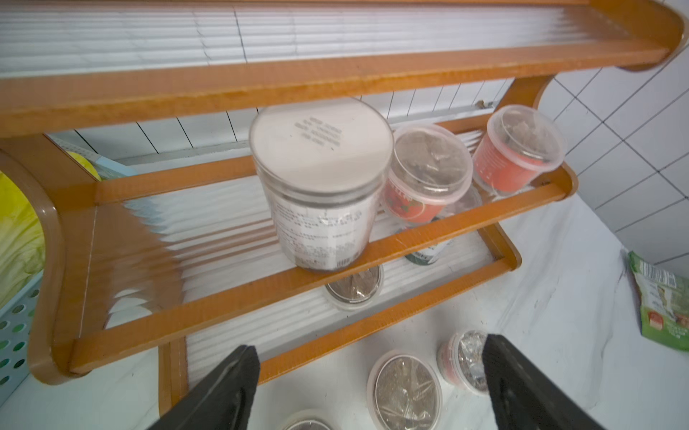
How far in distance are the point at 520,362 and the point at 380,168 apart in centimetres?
9.4

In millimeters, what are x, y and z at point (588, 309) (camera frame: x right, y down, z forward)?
(385, 144, 395)

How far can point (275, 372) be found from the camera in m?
0.278

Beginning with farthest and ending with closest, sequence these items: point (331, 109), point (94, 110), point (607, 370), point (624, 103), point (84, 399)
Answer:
1. point (624, 103)
2. point (607, 370)
3. point (84, 399)
4. point (331, 109)
5. point (94, 110)

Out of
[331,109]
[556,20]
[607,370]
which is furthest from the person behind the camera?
[607,370]

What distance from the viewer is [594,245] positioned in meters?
0.464

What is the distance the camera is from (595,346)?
365mm

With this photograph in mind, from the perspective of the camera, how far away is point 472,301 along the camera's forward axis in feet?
1.215

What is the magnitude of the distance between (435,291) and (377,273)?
11.6cm

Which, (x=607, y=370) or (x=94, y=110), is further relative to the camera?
(x=607, y=370)

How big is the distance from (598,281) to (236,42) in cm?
60.6

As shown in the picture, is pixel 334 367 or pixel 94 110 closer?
pixel 94 110

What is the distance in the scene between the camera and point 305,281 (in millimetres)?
190

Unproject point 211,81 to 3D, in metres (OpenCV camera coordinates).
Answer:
(-0.055, -0.049, 0.093)

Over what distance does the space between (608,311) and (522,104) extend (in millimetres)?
376

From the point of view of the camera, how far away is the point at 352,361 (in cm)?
30.9

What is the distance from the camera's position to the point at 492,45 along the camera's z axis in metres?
0.139

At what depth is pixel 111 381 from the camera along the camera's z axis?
0.874 ft

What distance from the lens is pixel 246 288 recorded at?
0.183 metres

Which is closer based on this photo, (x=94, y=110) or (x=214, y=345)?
(x=94, y=110)

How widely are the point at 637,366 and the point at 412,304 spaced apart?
352 mm

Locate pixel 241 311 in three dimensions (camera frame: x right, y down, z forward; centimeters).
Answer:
(-8.2, 6.6, 17.7)

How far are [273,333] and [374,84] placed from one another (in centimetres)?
30.1
